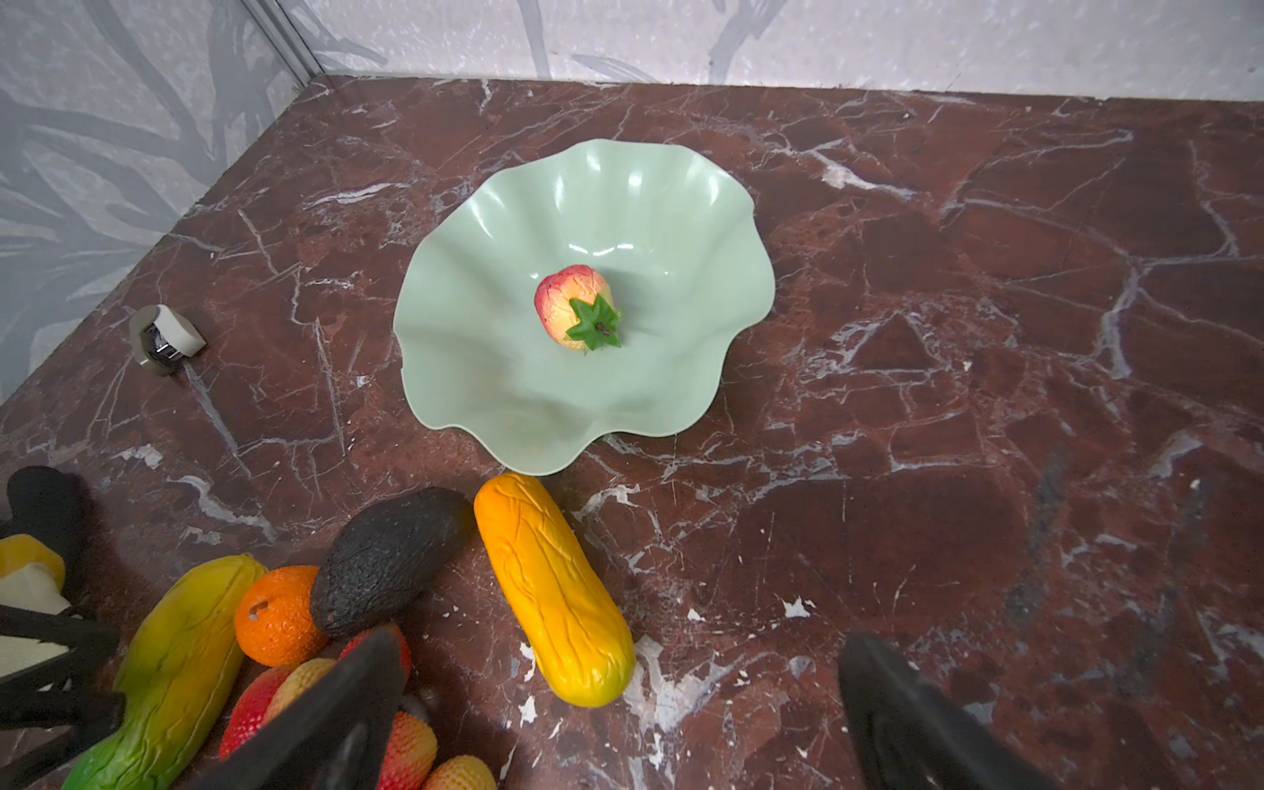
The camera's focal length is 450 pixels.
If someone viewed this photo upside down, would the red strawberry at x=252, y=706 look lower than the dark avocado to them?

no

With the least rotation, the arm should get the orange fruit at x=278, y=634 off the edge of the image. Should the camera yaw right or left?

right

